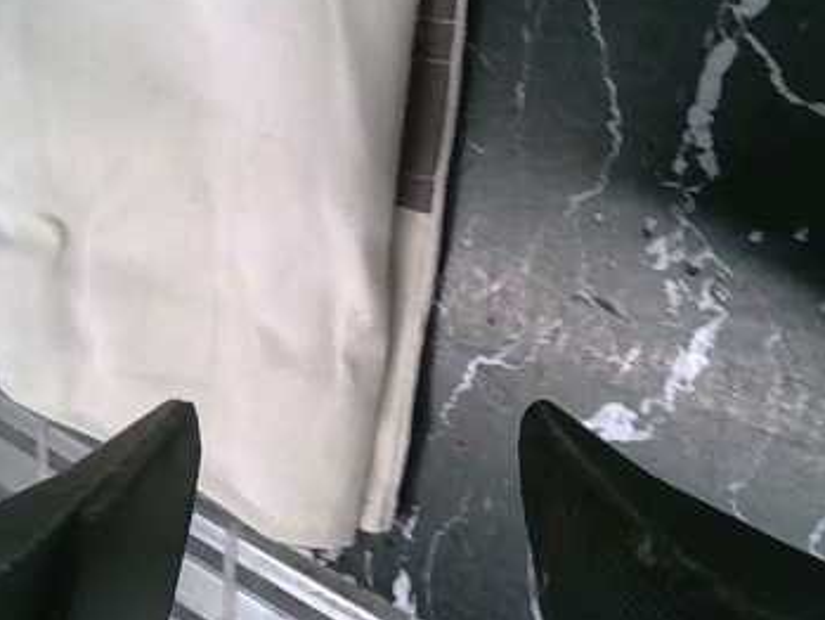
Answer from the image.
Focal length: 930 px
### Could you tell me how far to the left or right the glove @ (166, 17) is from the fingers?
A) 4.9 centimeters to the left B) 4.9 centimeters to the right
A

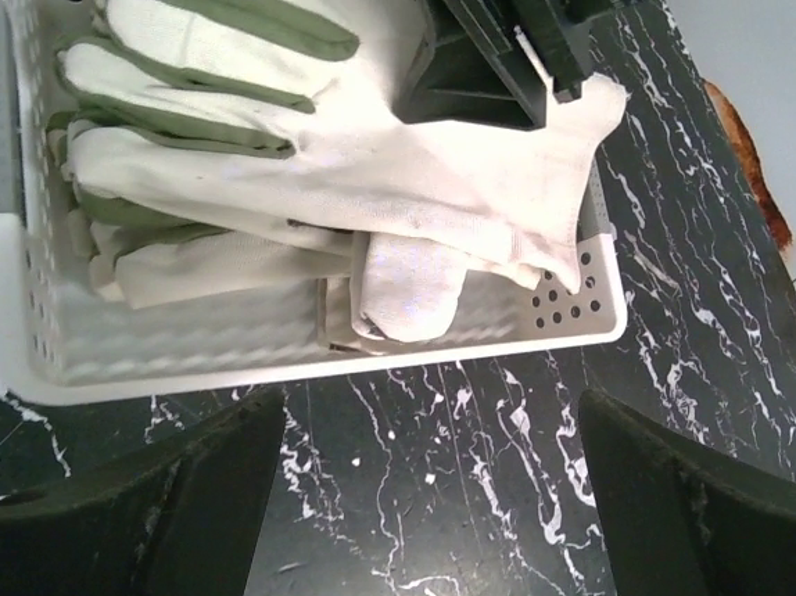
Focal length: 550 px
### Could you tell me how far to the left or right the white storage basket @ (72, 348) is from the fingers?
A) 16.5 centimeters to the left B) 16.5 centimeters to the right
A

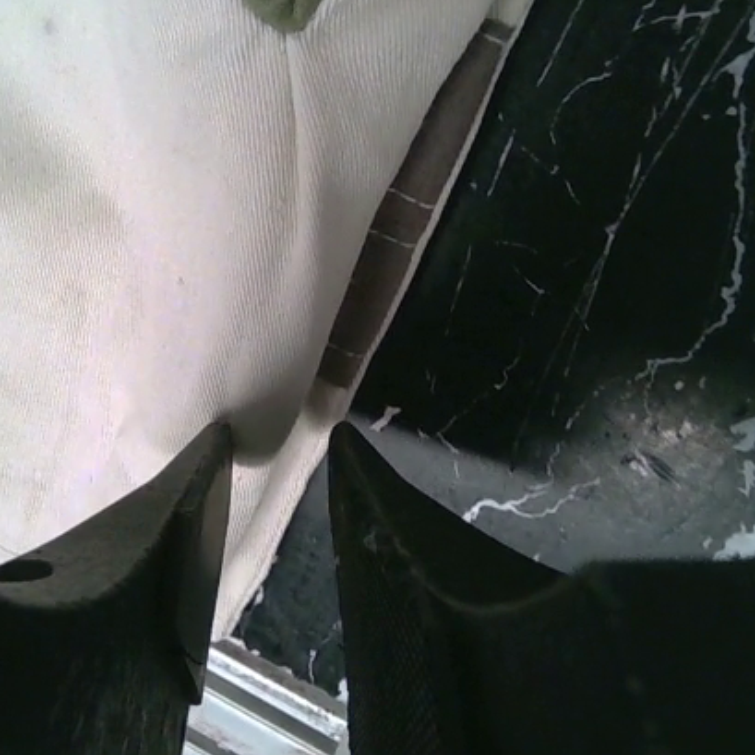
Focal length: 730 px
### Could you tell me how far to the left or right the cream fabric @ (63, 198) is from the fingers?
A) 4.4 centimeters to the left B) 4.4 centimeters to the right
A

